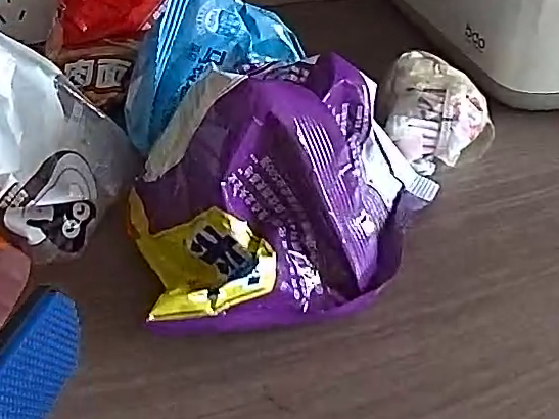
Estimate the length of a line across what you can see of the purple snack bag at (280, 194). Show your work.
Real size: about 8.2 cm
Edge pixels: (261, 71), (301, 320)
Size in pixels = sqrt((301 - 261)^2 + (320 - 71)^2) = 252 px
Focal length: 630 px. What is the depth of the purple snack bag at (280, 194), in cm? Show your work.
Distance = focal length * real size / size in pixels = 630 * 8.2 / 252 = 20.5 cm
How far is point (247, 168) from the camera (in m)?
0.198
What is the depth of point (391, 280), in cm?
23.6
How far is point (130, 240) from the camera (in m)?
0.242
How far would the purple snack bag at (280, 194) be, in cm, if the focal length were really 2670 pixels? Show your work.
Distance = focal length * real size / size in pixels = 2670 * 8.2 / 252 = 86.9 cm
